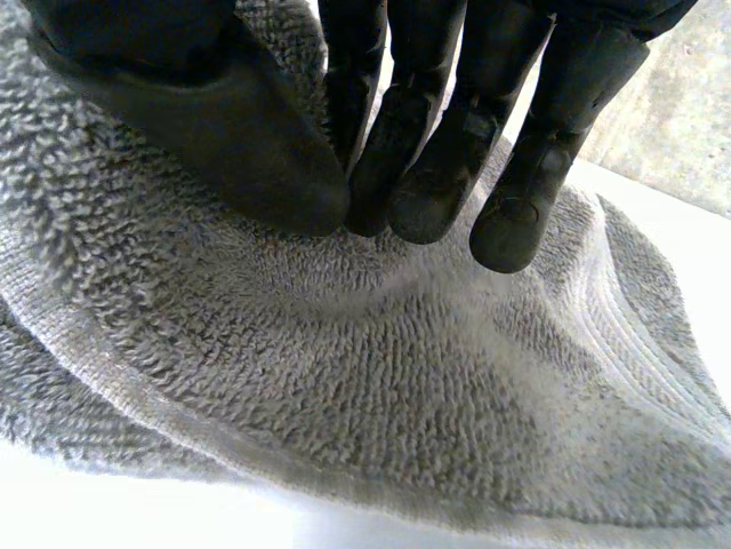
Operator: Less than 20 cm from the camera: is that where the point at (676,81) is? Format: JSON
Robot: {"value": false}
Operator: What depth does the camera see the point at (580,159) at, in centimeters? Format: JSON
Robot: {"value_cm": 59.4}
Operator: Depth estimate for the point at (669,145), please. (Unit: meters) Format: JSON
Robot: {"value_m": 0.528}
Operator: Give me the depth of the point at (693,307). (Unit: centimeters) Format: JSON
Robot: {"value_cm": 34.2}
